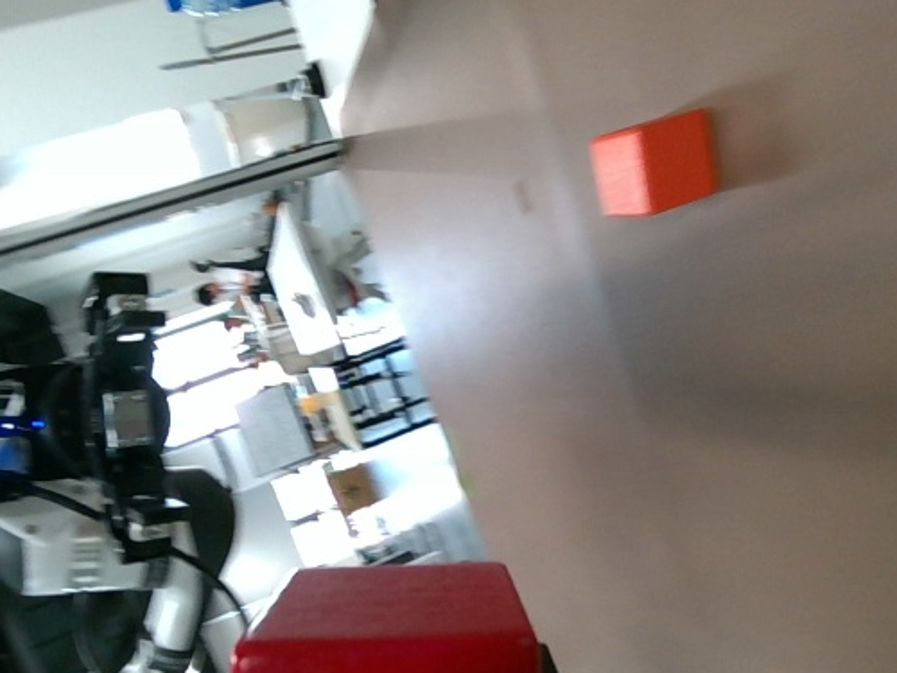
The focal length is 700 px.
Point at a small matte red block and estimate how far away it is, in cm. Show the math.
Position in the image: (653, 166)
Edges: (596, 181), (713, 152)
Apparent size = sqrt((713 - 596)^2 + (181 - 152)^2) = 121 px
True size: about 6.7 cm
Depth = focal length * true size / apparent size = 700 * 6.7 / 121 = 38.8 cm
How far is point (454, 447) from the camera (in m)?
1.27
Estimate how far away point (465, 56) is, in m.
0.64
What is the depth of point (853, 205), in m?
0.33
